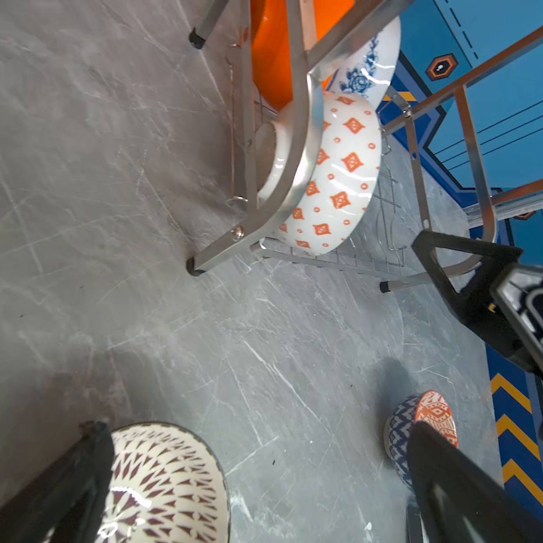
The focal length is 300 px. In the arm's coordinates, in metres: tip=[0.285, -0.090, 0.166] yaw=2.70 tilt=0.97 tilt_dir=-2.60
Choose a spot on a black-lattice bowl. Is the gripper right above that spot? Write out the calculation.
Black-lattice bowl: pixel (163, 484)
Going straight down, the gripper lands at: (116, 400)
Offset right in the image ≈ 0.031 m
Offset up in the image ≈ -0.049 m
Image right, in the arm's axes = (cos(yaw), sin(yaw)) = (cos(2.70), sin(2.70)) = (-0.904, 0.427)
Image up, in the arm's axes = (-sin(yaw), cos(yaw)) = (-0.427, -0.904)
Move = offset right · image right + offset up · image up = 0.031 · (-0.904, 0.427) + (-0.049) · (-0.427, -0.904) = (-0.007, 0.058) m
Goal = tip + move = (0.285, -0.090) + (-0.007, 0.058) = (0.278, -0.032) m
Distance to move = √((-0.007)² + 0.058²) = 0.058 m
Lined up (within 0.02 m)? 0.058 ≥ 0.02, so no
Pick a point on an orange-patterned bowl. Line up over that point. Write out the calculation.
Orange-patterned bowl: pixel (337, 179)
Going straight down, the gripper lands at: (116, 400)
Offset right in the image ≈ 0.077 m
Offset up in the image ≈ 0.124 m
Image right, in the arm's axes = (cos(yaw), sin(yaw)) = (cos(2.70), sin(2.70)) = (-0.904, 0.427)
Image up, in the arm's axes = (-sin(yaw), cos(yaw)) = (-0.427, -0.904)
Move = offset right · image right + offset up · image up = 0.077 · (-0.904, 0.427) + 0.124 · (-0.427, -0.904) = (-0.123, -0.079) m
Goal = tip + move = (0.285, -0.090) + (-0.123, -0.079) = (0.162, -0.169) m
Distance to move = √((-0.123)² + (-0.079)²) = 0.146 m
Lined up before moving (within 0.02 m)? 0.146 ≥ 0.02, so no
